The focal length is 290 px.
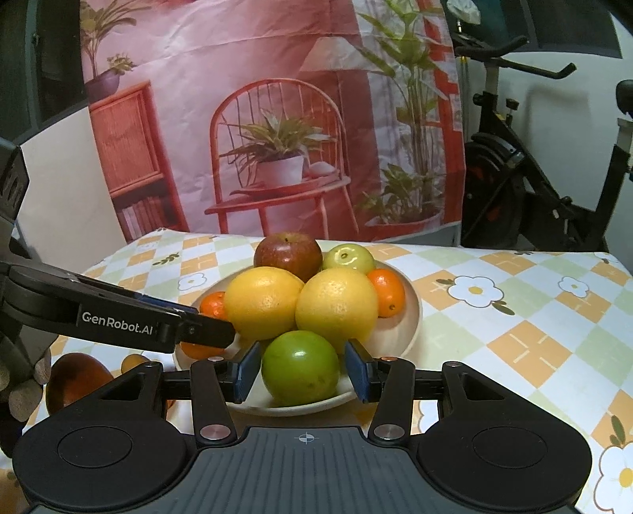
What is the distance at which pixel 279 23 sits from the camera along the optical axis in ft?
2.070

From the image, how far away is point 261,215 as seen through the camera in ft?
2.943

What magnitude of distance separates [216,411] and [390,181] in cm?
101.4

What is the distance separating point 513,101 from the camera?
715mm

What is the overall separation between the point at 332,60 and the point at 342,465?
3.195ft

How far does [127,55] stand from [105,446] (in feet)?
3.151

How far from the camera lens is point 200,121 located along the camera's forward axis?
0.719 metres

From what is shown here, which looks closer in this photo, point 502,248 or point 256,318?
point 256,318

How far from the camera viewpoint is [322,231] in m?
0.974

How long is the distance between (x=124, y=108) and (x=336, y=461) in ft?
3.052

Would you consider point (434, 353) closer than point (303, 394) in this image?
No

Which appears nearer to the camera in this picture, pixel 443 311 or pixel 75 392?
pixel 75 392

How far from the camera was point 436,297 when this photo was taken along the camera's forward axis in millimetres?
252

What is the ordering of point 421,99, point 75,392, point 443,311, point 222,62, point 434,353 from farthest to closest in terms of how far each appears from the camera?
point 421,99, point 222,62, point 443,311, point 434,353, point 75,392

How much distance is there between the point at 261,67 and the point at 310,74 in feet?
0.487

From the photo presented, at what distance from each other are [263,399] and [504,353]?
17.1cm

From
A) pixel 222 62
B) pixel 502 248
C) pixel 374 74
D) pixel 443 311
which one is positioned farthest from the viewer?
pixel 502 248

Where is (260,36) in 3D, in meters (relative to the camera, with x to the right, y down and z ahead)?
(-0.122, -0.697, 0.641)

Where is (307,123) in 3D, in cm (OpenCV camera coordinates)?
(1.5, -46.1, 80.3)

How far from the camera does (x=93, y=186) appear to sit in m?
0.956

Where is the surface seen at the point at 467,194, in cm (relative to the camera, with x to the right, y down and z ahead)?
(70.9, -35.4, 109.5)

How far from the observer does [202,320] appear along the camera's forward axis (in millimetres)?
162

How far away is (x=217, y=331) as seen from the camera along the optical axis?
174 millimetres
